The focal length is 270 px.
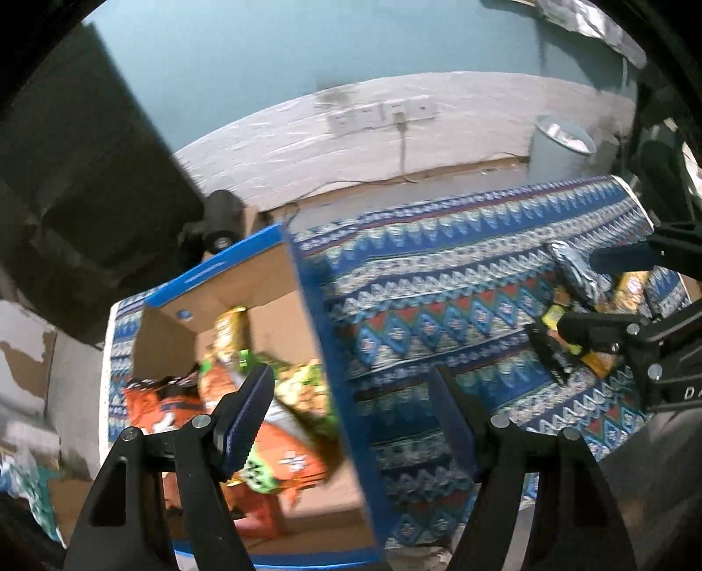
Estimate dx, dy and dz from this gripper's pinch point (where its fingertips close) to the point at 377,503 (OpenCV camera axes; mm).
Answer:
(21, 116, 22)

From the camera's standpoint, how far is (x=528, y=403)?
0.23 m

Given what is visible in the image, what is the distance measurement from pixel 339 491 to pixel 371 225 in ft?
1.05

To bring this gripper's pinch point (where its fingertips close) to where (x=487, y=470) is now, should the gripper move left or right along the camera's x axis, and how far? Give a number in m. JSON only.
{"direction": "right", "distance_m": 0.038}

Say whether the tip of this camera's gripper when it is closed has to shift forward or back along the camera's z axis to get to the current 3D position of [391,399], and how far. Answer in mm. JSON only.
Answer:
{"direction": "forward", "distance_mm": 120}

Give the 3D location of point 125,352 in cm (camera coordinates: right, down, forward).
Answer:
(-42.2, 10.6, 37.0)

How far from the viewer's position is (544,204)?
12.86 inches

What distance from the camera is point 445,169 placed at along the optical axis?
888mm

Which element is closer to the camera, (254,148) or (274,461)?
(274,461)

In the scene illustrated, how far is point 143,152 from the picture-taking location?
50.5 cm

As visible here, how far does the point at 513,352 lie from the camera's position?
0.26 m

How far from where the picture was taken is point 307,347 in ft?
1.03

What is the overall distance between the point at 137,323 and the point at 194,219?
500 mm

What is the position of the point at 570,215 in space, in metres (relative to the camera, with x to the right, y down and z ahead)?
(0.362, -0.133, 0.316)

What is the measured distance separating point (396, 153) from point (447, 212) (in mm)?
605

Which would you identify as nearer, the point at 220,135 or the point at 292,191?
the point at 220,135

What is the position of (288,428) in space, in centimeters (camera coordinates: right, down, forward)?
(-4.6, 9.8, 18.0)

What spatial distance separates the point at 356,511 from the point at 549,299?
337 mm

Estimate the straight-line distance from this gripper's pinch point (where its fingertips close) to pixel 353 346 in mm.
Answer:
166

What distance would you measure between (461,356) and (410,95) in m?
0.76

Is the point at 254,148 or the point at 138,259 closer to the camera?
the point at 138,259

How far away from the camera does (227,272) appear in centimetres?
29.2

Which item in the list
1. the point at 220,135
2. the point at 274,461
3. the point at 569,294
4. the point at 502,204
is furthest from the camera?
the point at 220,135

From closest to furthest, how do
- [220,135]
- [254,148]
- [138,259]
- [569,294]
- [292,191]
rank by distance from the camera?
[569,294] < [138,259] < [220,135] < [254,148] < [292,191]

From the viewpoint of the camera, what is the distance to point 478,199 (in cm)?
34.1

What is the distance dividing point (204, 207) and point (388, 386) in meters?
0.85

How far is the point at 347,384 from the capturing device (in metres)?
0.27
